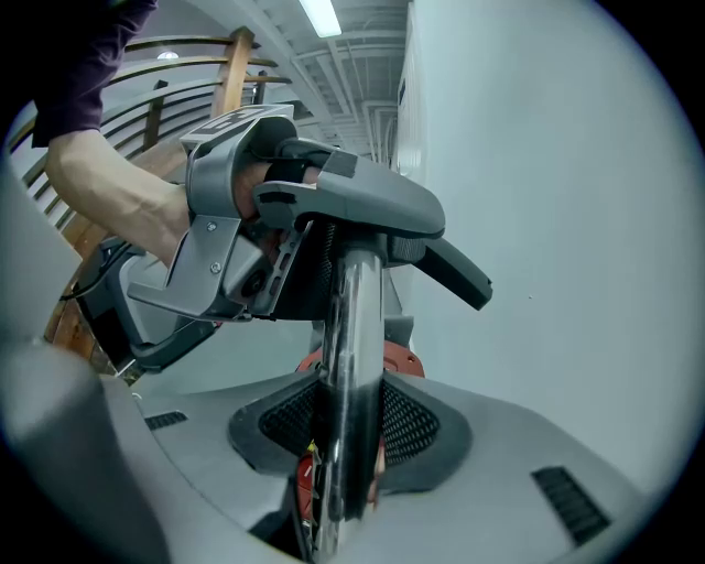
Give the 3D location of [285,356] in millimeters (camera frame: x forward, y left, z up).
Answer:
(787, 344, -374)

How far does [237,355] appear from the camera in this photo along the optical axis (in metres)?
0.75

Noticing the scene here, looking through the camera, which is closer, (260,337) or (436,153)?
(436,153)

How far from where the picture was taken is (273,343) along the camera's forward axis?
0.86m

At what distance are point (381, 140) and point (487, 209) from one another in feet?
12.60

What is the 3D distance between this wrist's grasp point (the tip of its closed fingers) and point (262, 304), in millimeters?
76

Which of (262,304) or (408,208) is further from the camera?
(262,304)

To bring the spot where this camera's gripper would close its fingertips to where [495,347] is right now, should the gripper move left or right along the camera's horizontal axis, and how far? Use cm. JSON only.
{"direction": "right", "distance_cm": 25.3}

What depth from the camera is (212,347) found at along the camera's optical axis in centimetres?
76.5

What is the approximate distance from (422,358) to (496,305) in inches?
17.51

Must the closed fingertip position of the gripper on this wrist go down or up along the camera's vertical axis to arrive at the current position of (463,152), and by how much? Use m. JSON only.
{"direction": "up", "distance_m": 0.388}

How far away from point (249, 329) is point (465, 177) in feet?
4.07

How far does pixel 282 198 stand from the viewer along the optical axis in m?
0.10

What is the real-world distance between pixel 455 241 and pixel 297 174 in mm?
437

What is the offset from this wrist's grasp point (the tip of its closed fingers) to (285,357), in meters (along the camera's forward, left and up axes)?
(0.674, 0.335, -0.325)

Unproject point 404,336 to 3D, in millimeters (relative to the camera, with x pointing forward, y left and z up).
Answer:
(375, -123, -125)

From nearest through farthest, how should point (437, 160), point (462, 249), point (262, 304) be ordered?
point (262, 304)
point (462, 249)
point (437, 160)

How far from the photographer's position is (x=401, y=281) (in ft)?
3.90

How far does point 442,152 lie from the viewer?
43.9 centimetres

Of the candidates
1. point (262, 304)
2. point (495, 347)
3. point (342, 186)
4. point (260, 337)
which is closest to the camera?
point (342, 186)

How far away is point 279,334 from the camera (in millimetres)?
928

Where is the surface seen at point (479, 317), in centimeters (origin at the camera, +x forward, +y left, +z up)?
(28.5, -25.6, -6.9)

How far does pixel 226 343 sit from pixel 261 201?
1066 millimetres

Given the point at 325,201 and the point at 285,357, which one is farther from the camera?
the point at 285,357

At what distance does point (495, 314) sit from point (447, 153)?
0.49 metres

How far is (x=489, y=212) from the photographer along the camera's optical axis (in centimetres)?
25.1

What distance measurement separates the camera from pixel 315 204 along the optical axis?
98 mm
